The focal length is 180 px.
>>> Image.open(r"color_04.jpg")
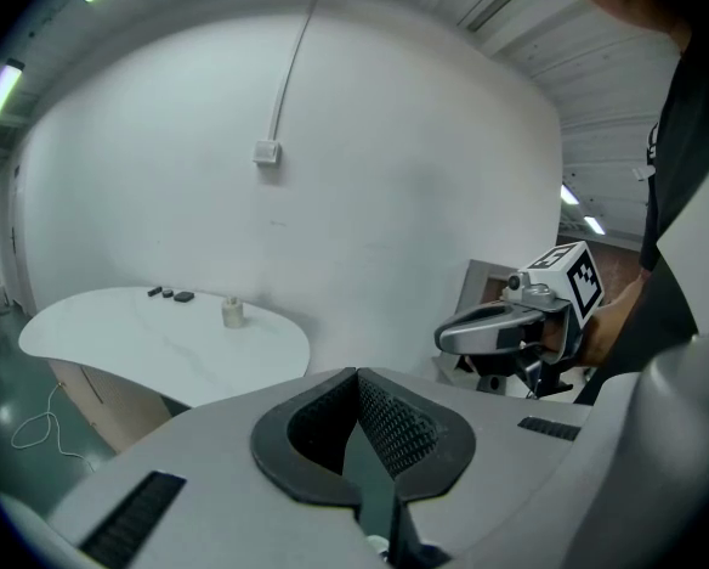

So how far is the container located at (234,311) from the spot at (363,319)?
Roughly 55.7 cm
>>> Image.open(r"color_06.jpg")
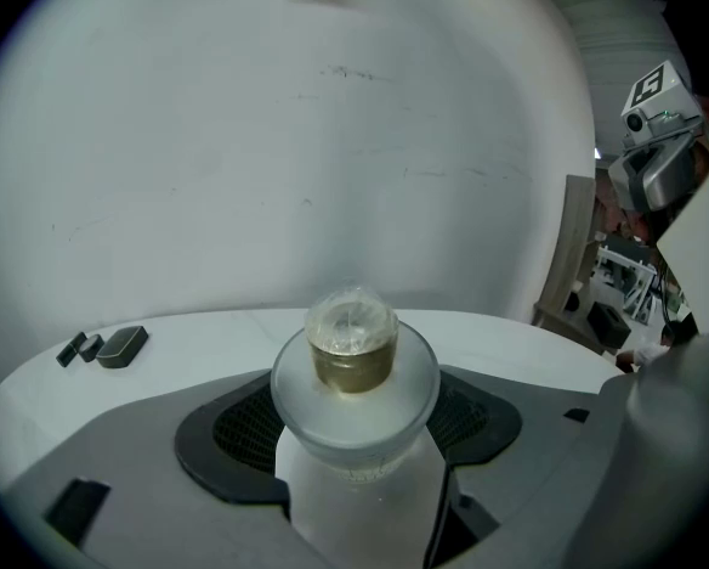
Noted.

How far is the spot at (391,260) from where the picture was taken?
Roughly 32.0 cm
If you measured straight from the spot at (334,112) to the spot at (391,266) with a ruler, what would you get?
Roughly 26.0 cm
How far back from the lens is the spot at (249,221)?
Roughly 22.2 cm
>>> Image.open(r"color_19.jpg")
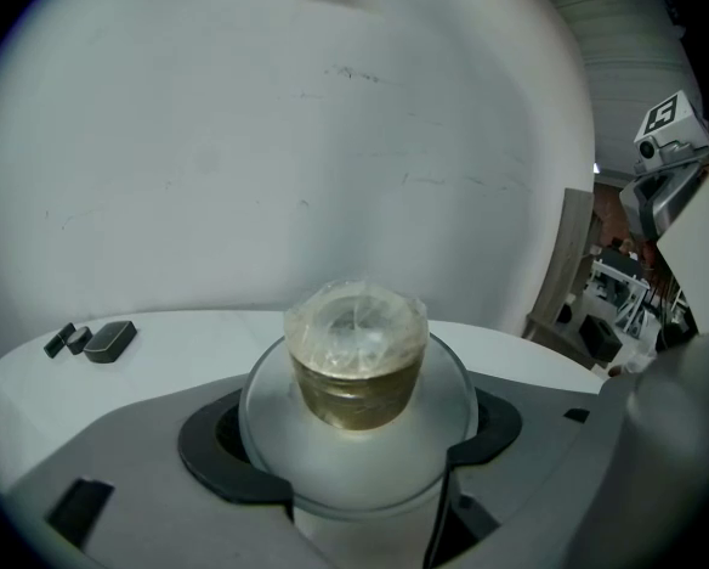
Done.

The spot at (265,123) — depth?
Roughly 17.1 cm
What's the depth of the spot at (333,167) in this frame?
Roughly 22.3 cm
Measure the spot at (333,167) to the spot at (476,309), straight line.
Roughly 53.0 cm
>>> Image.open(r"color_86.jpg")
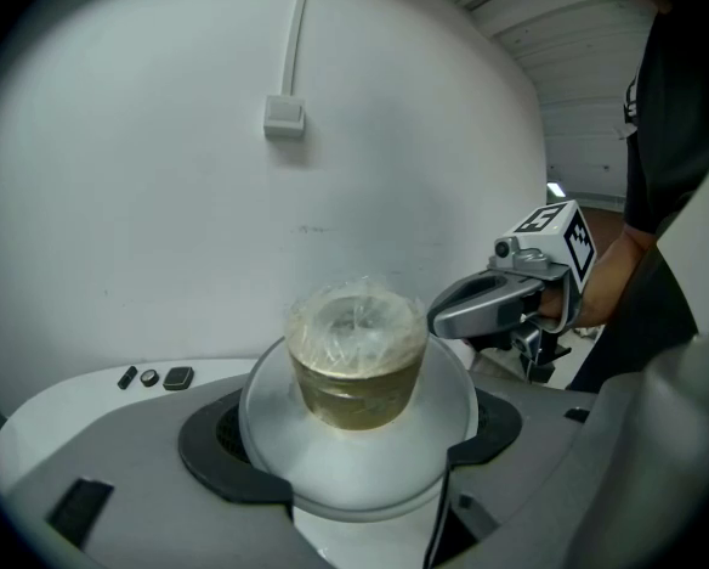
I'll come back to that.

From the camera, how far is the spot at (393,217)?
Roughly 52.3 cm
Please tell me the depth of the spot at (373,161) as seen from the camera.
Roughly 44.5 cm
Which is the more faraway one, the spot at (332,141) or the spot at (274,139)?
The spot at (332,141)
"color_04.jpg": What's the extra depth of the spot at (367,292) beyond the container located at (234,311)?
Roughly 32.1 cm
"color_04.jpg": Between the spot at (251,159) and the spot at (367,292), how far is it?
Roughly 74.2 cm
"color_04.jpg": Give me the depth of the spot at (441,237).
Roughly 81.4 cm
